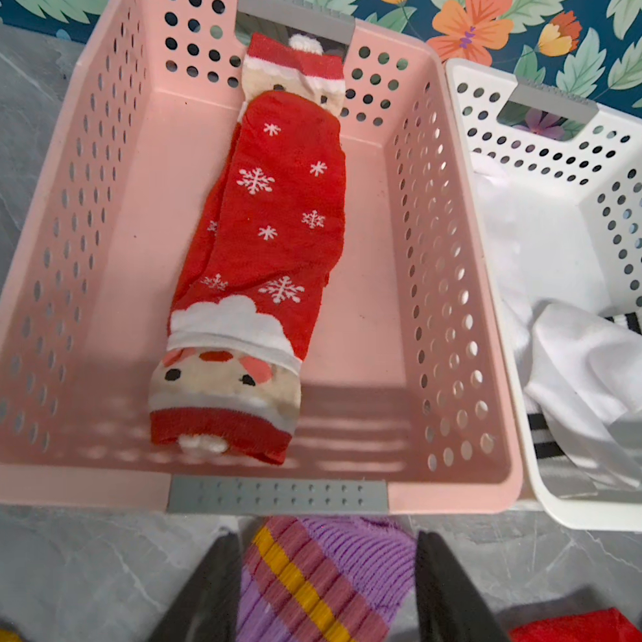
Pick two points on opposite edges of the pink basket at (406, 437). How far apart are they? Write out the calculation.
Physical size ≈ 21.3 cm
Opposite edges: (24, 226), (480, 249)
Size in the image = sqrt((480 - 24)^2 + (249 - 226)^2) = 457 px
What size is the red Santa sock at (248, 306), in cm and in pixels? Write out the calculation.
Physical size ≈ 26.1 cm
Opposite edges: (210, 452), (318, 44)
Size in the image = sqrt((318 - 210)^2 + (452 - 44)^2) = 422 px
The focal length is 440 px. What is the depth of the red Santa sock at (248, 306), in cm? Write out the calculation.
Depth = focal length * physical size / size in the image = 440 * 26.1 / 422 = 27.2 cm
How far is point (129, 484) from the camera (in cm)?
14.2
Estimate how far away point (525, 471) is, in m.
0.191
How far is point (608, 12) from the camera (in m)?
0.365
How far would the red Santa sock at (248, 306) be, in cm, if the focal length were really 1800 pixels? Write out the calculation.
Depth = focal length * physical size / size in the image = 1800 * 26.1 / 422 = 111.3 cm
